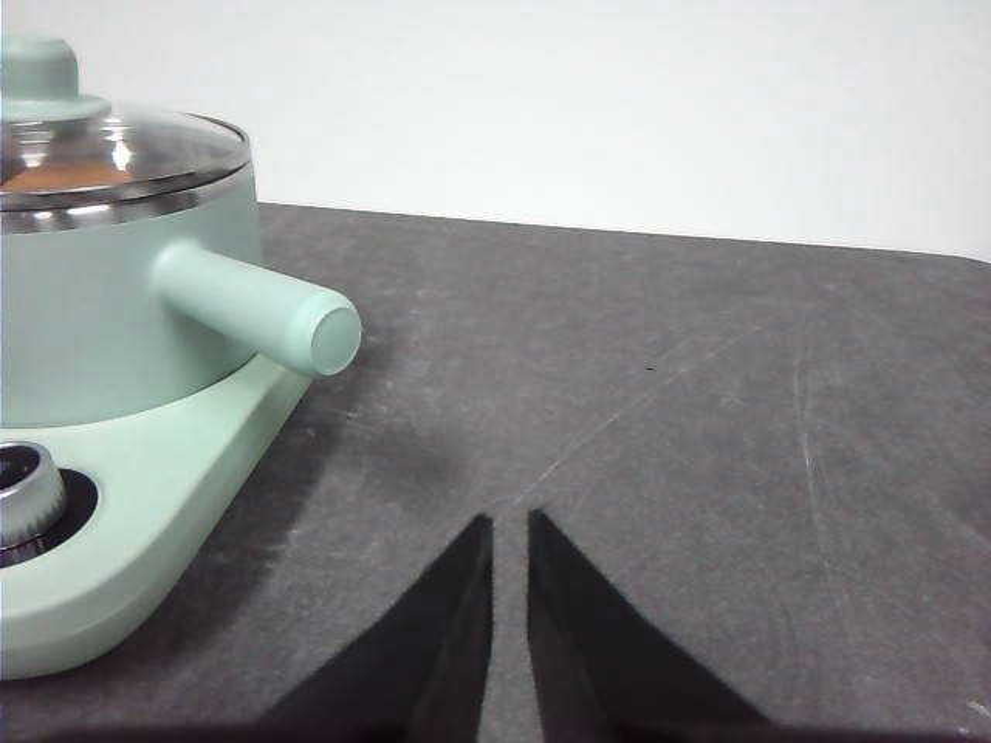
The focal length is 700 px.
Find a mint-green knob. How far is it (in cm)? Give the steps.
Location: (39, 73)
Edges: (54, 37), (54, 121)
Apparent size = 121 − 37 = 84 px
True size ≈ 3.4 cm
Distance = focal length × true size / apparent size = 700 × 3.4 / 84 = 28.3 cm
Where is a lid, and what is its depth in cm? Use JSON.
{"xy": [78, 150], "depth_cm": 27.2}
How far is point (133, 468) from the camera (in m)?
0.26
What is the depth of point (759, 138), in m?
0.67
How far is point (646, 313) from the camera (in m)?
0.54
